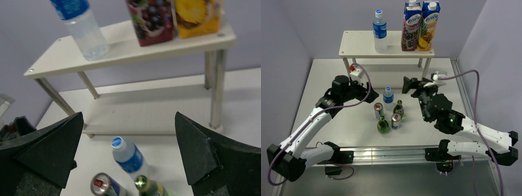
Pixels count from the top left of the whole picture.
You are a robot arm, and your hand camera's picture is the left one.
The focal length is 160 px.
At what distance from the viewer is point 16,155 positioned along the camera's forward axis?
0.221 ft

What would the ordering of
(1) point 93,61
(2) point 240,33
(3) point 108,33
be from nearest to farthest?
(1) point 93,61, (3) point 108,33, (2) point 240,33

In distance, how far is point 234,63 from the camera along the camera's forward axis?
2.122ft

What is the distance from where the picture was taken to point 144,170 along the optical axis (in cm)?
44.4

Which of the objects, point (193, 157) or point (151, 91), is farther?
point (151, 91)

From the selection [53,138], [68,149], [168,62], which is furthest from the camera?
[168,62]

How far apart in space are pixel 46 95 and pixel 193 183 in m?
0.975

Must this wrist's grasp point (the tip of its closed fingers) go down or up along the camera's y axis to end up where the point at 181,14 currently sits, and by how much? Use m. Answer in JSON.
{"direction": "up", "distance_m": 0.162}

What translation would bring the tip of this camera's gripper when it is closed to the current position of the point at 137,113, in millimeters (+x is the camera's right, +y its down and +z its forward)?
(20, 40, 439)

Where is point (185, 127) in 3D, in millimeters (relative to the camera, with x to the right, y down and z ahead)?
(38, 22, 118)

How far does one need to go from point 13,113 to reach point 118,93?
49.7cm

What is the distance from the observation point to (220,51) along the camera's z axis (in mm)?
289

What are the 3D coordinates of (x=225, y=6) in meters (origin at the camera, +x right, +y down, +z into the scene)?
(0.295, -0.291, 0.510)

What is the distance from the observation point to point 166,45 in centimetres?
30.9

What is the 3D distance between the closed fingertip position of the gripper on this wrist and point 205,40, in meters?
0.221

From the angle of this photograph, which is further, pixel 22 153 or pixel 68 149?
pixel 68 149

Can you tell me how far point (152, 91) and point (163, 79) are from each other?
155 mm

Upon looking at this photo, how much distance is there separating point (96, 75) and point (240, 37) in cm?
64.2

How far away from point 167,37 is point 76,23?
177 millimetres

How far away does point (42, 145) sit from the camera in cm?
8.6

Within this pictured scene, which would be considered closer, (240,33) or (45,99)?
(240,33)

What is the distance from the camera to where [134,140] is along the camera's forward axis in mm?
589

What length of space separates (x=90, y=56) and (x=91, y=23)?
0.069 meters

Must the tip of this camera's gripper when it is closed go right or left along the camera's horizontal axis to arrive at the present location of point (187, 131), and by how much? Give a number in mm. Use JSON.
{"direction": "right", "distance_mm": 43}

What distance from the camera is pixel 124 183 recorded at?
496 mm

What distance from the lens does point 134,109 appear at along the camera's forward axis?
606 millimetres

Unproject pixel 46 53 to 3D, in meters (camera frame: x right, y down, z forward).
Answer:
(-0.269, -0.136, 0.491)
